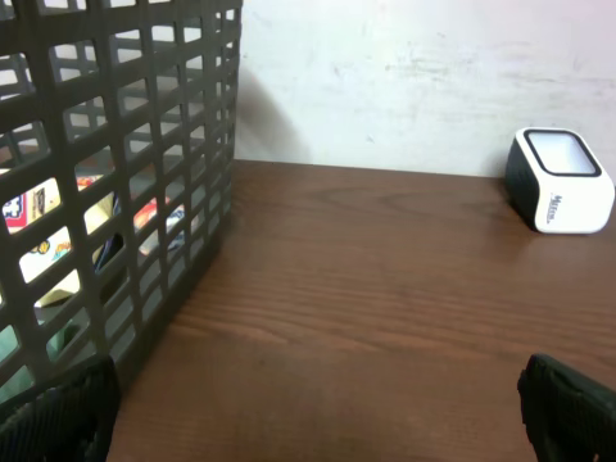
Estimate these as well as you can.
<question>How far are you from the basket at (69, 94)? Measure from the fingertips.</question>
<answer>152mm</answer>
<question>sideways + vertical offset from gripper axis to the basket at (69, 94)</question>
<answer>left 100mm / up 49mm</answer>
